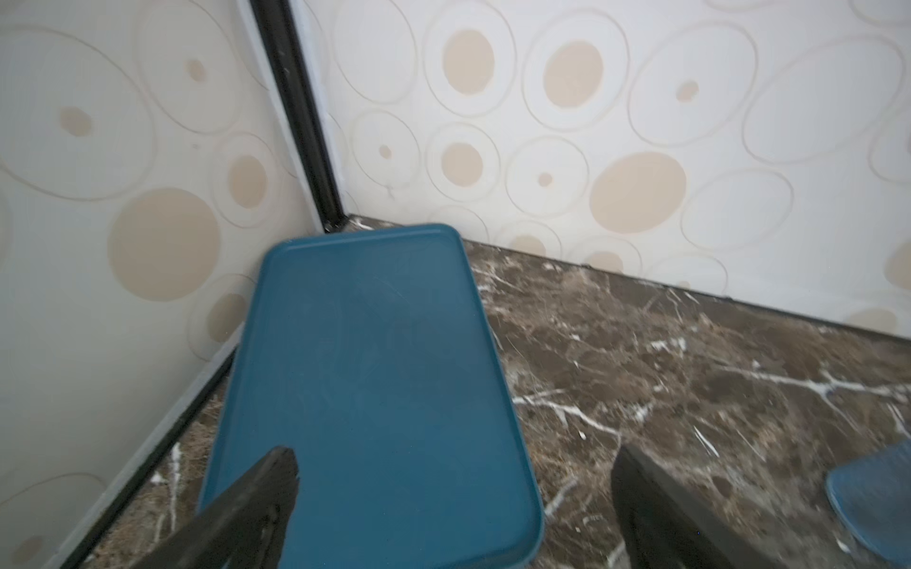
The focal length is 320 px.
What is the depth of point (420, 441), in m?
0.300
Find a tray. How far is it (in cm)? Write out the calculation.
Position in the image: (375, 369)
Opposite edges: (226, 396), (509, 396)
Span in the image = 509 − 226 = 283 px
Physical span ≈ 27.9 cm
Depth = focal length × physical span ÷ span in the image = 320 × 27.9 ÷ 283 = 31.5 cm
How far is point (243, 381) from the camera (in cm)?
32.8
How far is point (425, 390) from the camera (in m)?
0.330
